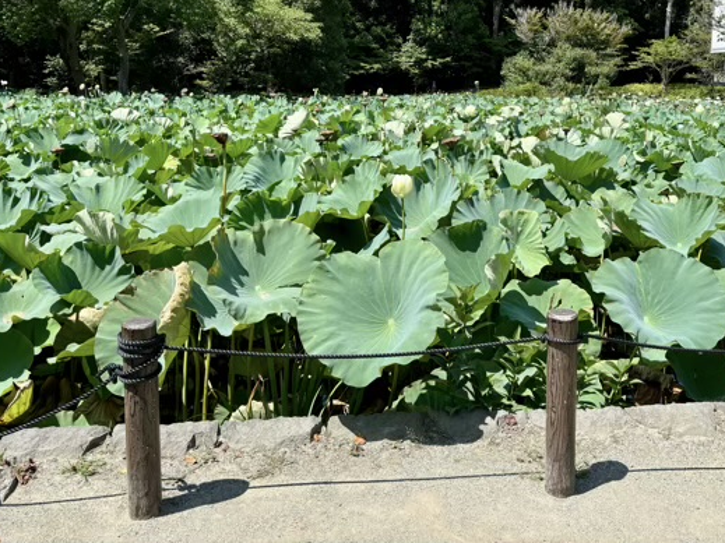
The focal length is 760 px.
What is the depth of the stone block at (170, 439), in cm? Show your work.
Opposite edges: (104, 443), (219, 438)
True size ≈ 32.5 cm
Size in pixels = √((219 - 104)² + (443 - 438)²) = 115 px
Distance = focal length × true size / size in pixels = 760 × 32.5 / 115 = 214.8 cm
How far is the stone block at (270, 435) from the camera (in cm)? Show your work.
Opposite edges: (219, 438), (320, 430)
True size ≈ 29.3 cm
Size in pixels = √((320 - 219)² + (438 - 430)²) = 101 px
Distance = focal length × true size / size in pixels = 760 × 29.3 / 101 = 220.5 cm
